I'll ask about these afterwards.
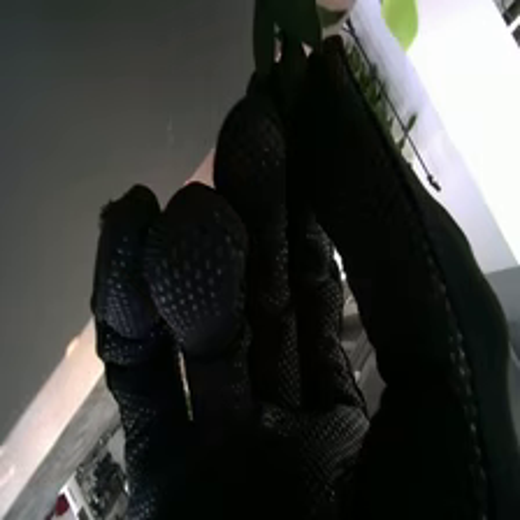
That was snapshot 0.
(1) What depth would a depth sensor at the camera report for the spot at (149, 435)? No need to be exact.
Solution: 9 cm
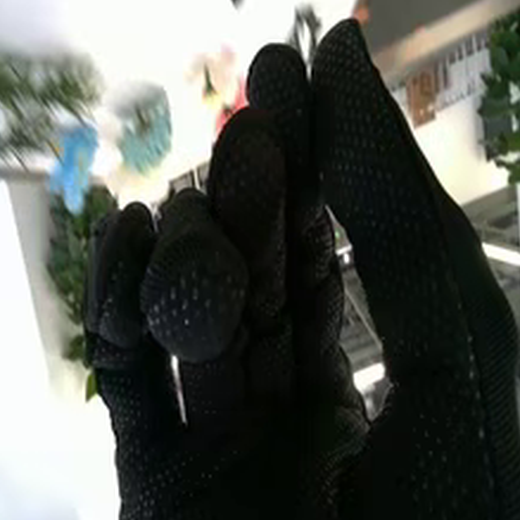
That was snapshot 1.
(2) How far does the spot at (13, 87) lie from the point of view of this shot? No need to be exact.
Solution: 13 cm
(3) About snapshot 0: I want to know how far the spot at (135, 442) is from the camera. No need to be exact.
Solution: 9 cm
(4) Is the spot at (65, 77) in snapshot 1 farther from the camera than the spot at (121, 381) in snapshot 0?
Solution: yes
